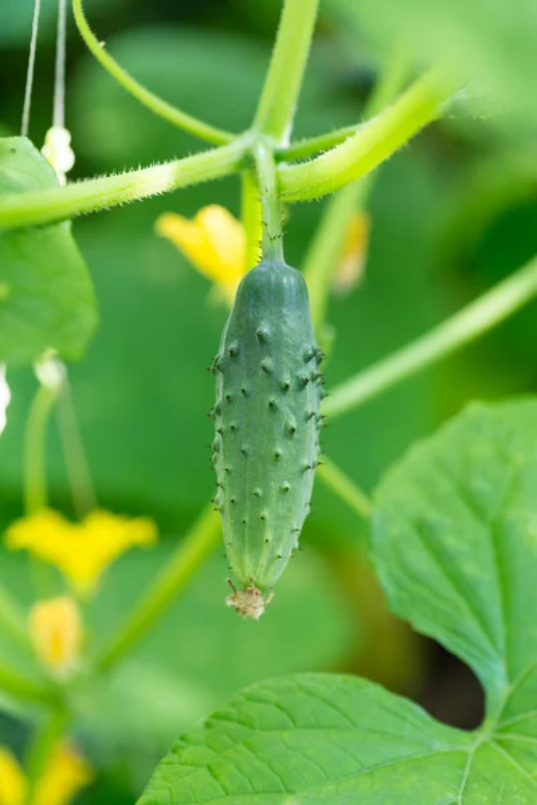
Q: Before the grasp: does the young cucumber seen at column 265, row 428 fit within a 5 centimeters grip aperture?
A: Yep
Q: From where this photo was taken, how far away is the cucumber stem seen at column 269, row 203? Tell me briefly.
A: Somewhere near 39.0 centimeters.
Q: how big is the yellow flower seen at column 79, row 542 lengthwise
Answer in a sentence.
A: That's around 5.6 centimeters.
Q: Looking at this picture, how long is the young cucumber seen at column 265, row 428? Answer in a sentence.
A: It measures roughly 8.2 centimeters.
